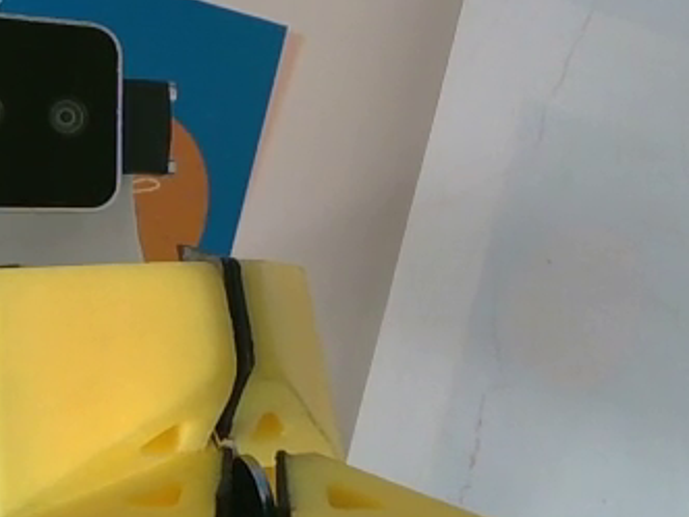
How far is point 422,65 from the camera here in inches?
30.93

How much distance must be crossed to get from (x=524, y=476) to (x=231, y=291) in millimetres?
414

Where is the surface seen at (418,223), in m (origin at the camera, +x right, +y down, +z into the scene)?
(0.060, -0.030, 0.700)

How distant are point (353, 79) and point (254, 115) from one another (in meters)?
0.102

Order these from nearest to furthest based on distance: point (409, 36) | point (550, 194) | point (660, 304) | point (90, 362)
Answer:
1. point (90, 362)
2. point (660, 304)
3. point (550, 194)
4. point (409, 36)

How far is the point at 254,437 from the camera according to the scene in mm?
99

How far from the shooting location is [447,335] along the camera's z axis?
1.972 feet

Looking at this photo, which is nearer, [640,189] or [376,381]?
[640,189]

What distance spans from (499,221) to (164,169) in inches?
15.91

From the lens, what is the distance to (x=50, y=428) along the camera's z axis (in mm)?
94

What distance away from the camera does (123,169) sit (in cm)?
18.2

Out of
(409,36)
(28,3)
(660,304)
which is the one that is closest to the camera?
(660,304)

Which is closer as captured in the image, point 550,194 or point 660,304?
point 660,304

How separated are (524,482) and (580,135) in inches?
7.96

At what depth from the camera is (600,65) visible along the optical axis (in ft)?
1.619

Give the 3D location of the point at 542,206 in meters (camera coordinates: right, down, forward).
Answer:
(0.121, -0.033, 0.521)

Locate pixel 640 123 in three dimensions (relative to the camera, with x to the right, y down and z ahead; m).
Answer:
(0.155, -0.072, 0.447)

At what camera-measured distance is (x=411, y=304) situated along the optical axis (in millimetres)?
672

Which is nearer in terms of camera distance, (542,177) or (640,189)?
(640,189)

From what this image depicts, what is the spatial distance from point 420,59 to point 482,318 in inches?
12.66

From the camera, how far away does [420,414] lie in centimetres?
61.6

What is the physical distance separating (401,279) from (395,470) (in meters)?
0.157

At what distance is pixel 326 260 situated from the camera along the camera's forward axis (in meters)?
0.778
